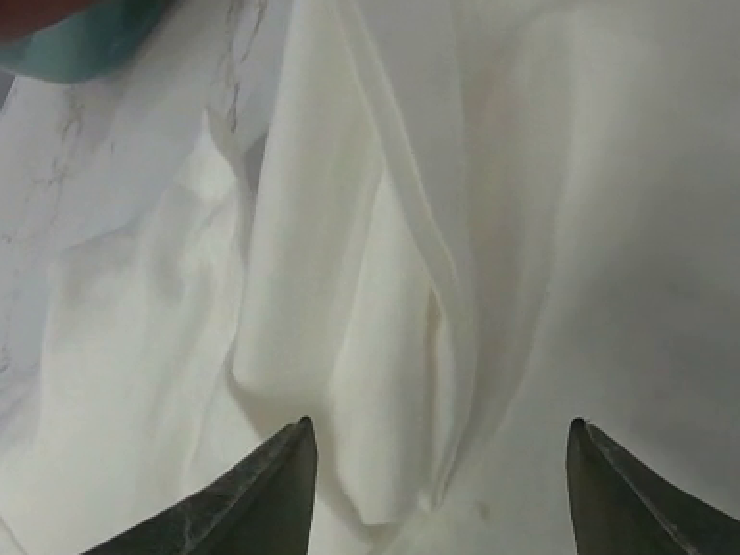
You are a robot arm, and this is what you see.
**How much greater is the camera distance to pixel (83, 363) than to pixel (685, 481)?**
13.1 cm

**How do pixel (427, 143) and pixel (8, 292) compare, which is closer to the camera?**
pixel (427, 143)

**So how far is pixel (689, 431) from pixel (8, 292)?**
38.6 cm

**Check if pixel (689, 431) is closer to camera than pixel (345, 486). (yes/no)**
yes

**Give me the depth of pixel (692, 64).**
16.7 cm

